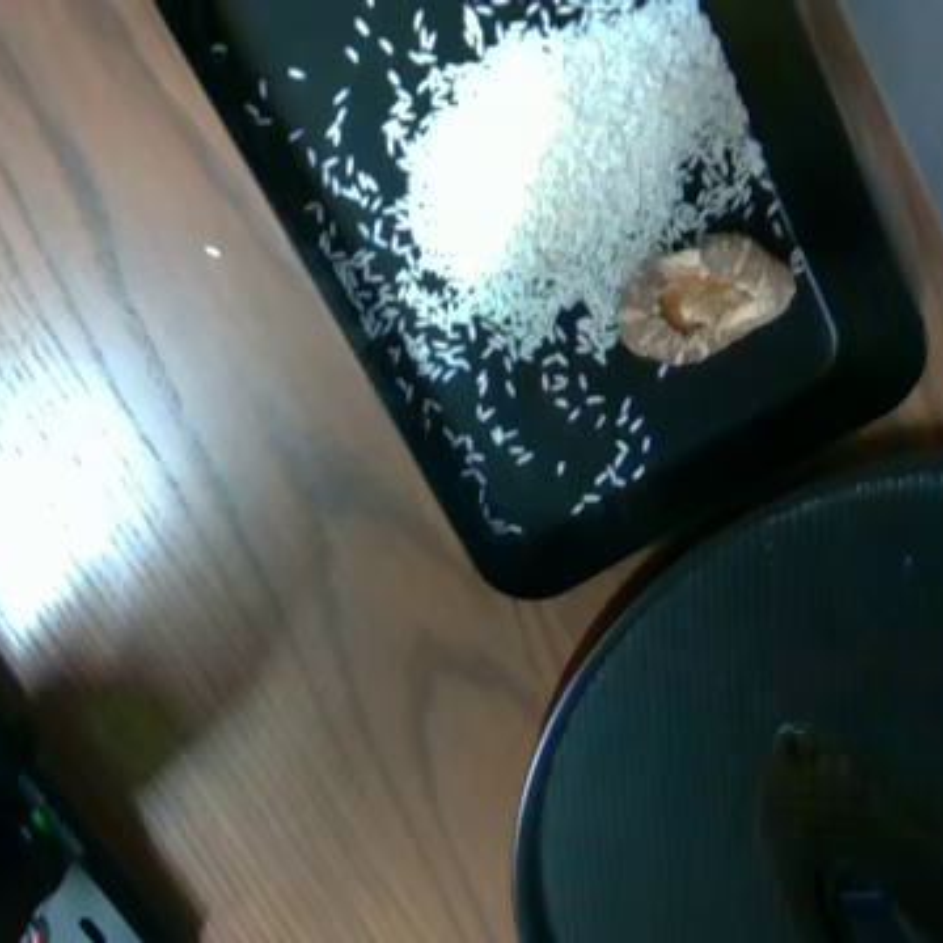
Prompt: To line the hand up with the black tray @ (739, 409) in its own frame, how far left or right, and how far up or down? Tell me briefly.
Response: Go 157 millimeters to the right and 59 millimeters down.

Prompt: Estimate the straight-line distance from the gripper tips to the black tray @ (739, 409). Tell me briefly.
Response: Distance is 305 millimeters.

